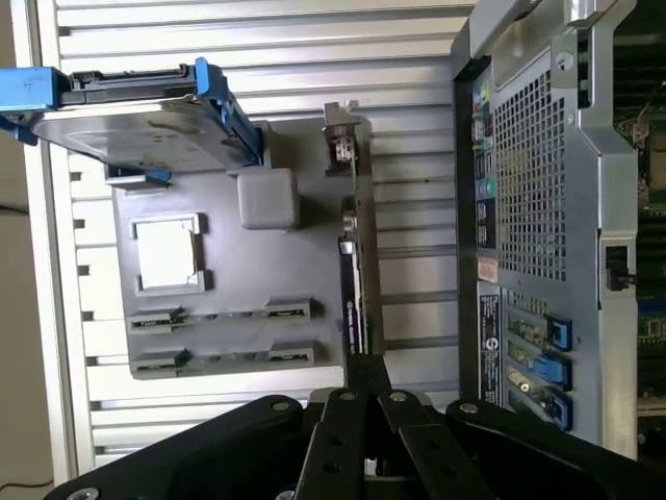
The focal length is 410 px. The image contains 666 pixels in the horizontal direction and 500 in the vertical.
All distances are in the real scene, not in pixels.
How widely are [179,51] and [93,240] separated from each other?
0.585 ft

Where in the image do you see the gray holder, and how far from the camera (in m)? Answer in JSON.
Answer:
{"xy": [224, 260], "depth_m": 0.342}

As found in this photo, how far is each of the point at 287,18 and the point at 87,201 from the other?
23.3 centimetres

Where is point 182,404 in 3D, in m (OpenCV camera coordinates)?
(-0.131, 0.131, 0.356)

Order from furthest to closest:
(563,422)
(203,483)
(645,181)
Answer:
1. (645,181)
2. (563,422)
3. (203,483)

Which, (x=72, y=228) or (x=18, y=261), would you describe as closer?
(x=72, y=228)

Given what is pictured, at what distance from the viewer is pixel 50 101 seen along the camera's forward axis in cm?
18.3

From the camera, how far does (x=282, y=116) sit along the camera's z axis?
35.0 centimetres

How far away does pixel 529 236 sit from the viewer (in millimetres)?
246

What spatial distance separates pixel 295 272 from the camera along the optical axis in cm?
34.2

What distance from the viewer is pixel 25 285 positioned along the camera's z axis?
1155mm

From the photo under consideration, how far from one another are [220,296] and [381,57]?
0.801ft

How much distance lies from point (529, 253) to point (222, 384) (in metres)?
0.27

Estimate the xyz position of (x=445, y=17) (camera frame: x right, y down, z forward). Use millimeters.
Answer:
(97, -202, 345)

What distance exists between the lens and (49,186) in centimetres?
35.0

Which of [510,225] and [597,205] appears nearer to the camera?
[597,205]

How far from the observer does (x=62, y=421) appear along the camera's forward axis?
0.35m

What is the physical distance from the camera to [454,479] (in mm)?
71
